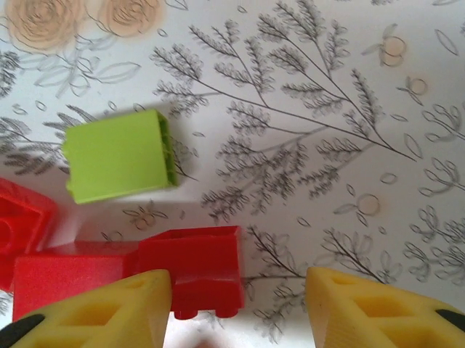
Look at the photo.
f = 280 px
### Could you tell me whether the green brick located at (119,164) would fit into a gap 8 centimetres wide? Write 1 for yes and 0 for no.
1

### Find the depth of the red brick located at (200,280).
9.1 centimetres

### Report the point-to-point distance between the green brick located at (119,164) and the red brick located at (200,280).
5.4 centimetres

